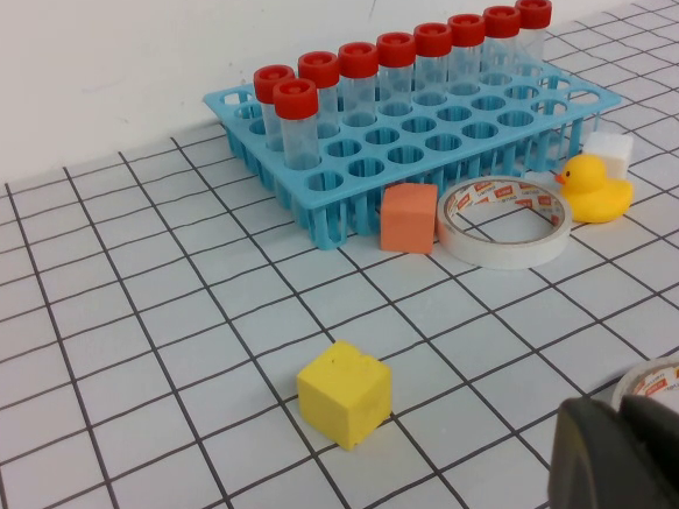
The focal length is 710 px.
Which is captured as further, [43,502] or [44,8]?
[44,8]

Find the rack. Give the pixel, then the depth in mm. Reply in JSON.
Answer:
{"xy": [429, 140], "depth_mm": 527}

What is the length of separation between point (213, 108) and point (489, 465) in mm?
376

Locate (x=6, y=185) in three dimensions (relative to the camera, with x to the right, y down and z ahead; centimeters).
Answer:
(-27.7, -5.7, 59.5)

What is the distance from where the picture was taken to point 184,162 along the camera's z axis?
0.618 m

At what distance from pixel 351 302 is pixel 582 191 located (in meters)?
0.189

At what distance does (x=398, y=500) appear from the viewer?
334 mm

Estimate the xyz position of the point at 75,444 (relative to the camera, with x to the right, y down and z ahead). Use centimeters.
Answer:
(-13.7, 9.9, 36.9)

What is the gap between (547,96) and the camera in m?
0.570

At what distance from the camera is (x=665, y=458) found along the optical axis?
9.4 centimetres

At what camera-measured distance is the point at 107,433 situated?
374mm

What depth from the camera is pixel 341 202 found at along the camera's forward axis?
0.483 m

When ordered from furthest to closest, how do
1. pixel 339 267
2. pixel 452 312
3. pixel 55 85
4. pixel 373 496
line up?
pixel 55 85 → pixel 339 267 → pixel 452 312 → pixel 373 496

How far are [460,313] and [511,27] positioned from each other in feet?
0.835

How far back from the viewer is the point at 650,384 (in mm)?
379

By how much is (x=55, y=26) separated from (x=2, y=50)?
0.044 m

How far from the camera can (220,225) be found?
53.5cm

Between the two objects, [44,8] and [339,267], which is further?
[44,8]
